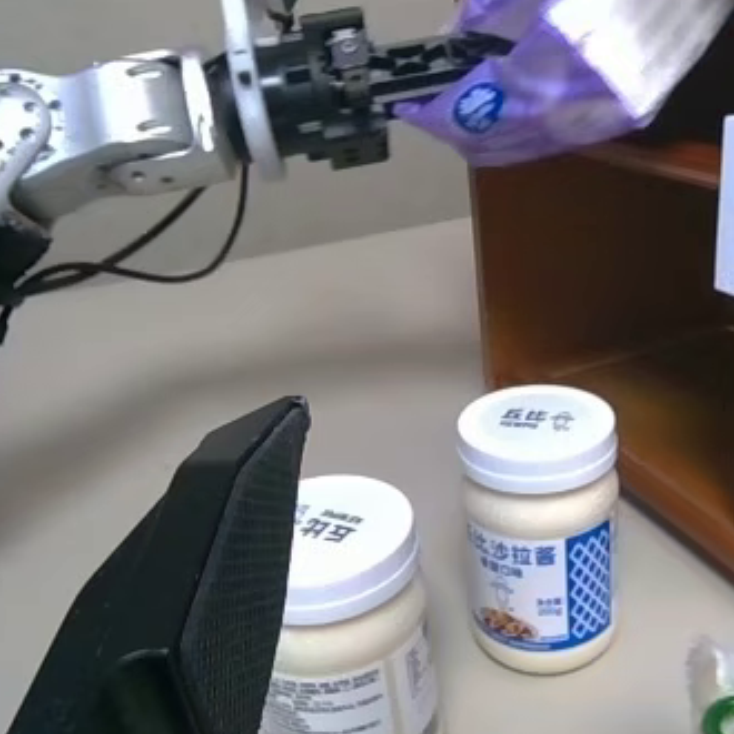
A ruler laid along the bottle located at 534,443 would read about 10 centimetres.
A gripper closing on the bottle located at 534,443 needs an opening of about 5 centimetres.
